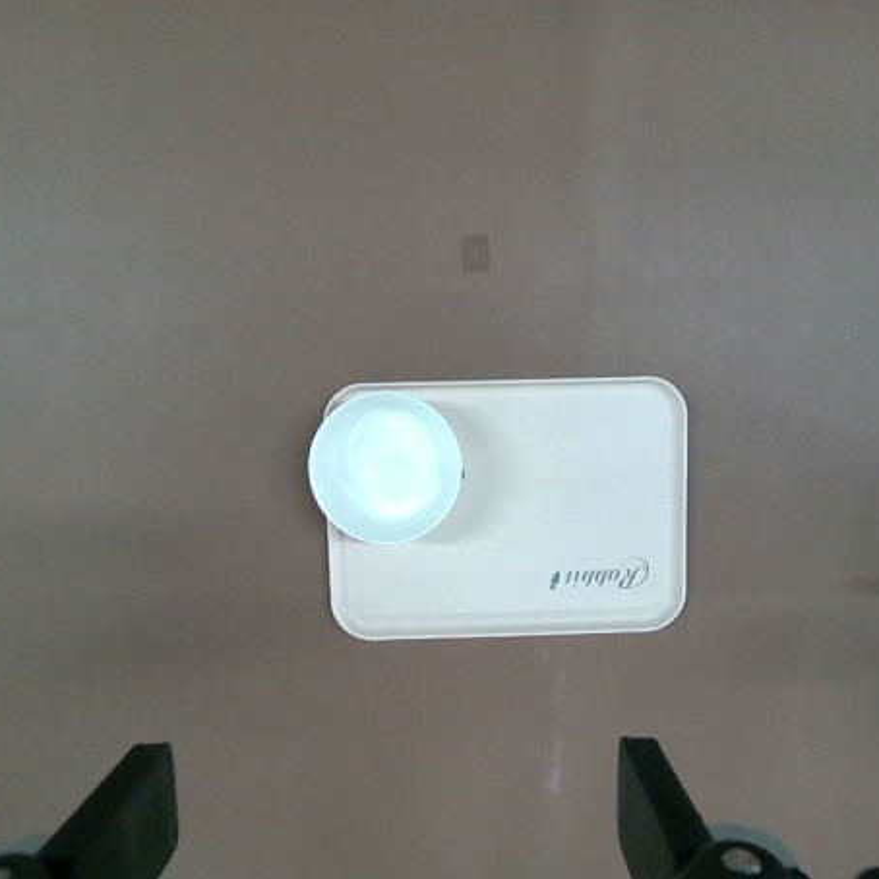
Input: Any idea how wide the bowl located at <384, 457> is? Use inches.
Output: 4.7 inches
Input: Can you tell how far the bowl located at <384, 457> is from the camera? Use inches.
Output: 24.4 inches
